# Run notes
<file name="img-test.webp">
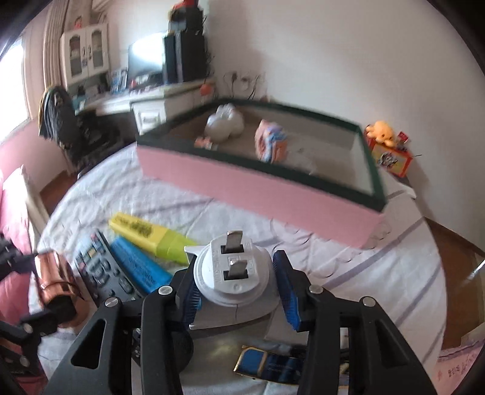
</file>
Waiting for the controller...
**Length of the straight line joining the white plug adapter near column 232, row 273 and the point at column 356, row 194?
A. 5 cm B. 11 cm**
B

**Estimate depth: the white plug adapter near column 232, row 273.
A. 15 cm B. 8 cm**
B

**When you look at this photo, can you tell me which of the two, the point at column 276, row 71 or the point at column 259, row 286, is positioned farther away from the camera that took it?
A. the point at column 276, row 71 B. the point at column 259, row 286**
A

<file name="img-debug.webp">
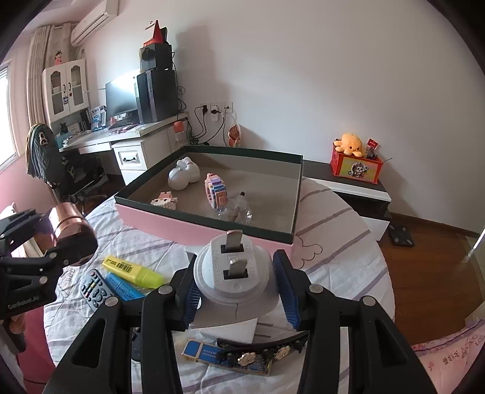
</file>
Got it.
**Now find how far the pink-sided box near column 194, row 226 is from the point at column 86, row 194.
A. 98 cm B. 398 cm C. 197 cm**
C

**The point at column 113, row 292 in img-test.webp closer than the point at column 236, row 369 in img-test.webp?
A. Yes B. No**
B

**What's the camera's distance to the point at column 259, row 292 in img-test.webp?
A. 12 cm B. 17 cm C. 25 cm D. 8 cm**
D

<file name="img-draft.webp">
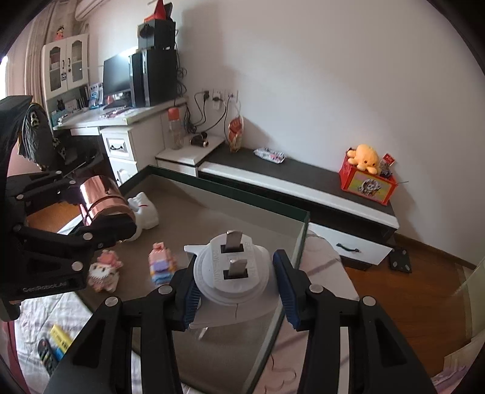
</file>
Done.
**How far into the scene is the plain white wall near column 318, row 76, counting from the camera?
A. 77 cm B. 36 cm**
A

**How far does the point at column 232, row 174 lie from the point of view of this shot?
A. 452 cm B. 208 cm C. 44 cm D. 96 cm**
D

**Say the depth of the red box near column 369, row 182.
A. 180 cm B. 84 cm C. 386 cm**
B

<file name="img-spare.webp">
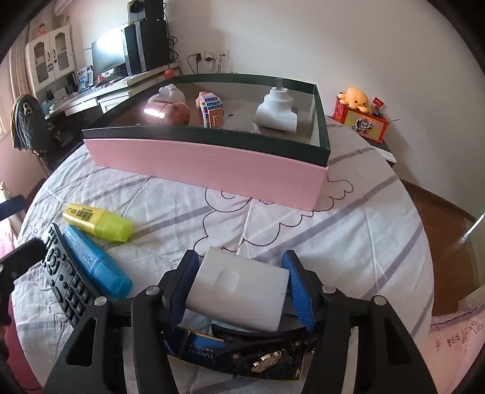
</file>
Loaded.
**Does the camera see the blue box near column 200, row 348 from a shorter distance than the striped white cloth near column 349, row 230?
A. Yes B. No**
A

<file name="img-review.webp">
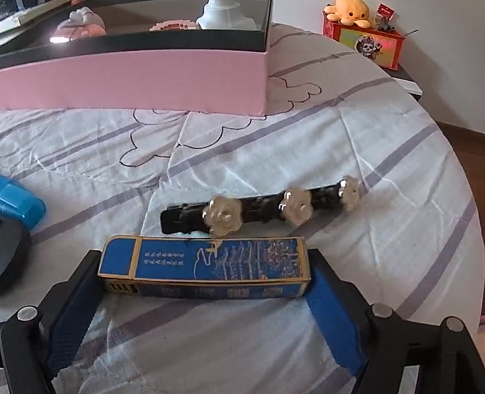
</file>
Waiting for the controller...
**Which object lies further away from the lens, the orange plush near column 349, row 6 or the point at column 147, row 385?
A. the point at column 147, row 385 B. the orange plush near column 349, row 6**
B

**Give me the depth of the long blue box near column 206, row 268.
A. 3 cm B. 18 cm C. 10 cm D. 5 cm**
C

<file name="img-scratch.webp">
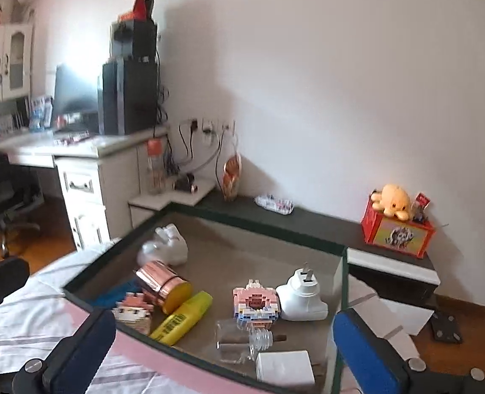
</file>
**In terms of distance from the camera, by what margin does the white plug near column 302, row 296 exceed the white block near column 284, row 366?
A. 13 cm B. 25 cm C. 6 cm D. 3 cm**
C

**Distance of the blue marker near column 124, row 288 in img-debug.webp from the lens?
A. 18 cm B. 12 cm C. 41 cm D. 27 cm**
A

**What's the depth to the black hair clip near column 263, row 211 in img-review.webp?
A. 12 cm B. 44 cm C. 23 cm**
A

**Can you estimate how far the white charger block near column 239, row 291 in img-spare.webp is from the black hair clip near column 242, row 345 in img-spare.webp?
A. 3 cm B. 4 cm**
A

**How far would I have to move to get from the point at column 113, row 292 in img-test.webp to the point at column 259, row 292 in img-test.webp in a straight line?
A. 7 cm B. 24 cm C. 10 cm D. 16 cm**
C

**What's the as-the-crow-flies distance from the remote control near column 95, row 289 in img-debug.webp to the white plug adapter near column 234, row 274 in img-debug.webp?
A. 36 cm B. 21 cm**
B

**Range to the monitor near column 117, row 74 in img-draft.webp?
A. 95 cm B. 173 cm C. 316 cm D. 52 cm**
A

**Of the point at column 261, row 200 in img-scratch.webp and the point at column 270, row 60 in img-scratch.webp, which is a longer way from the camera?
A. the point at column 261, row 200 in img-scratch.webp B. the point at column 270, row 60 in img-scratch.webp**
A

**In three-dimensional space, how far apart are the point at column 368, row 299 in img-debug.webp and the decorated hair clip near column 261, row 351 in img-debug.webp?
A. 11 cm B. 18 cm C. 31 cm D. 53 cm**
A

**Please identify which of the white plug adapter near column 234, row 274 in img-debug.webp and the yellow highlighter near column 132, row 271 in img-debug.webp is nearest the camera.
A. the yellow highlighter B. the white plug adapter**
B

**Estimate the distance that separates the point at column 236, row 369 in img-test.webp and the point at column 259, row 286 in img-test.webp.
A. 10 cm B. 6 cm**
B

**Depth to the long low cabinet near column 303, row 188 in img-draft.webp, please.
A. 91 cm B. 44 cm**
A

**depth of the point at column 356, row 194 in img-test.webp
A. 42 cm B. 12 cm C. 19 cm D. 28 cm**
B

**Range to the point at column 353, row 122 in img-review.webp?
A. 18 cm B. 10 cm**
A

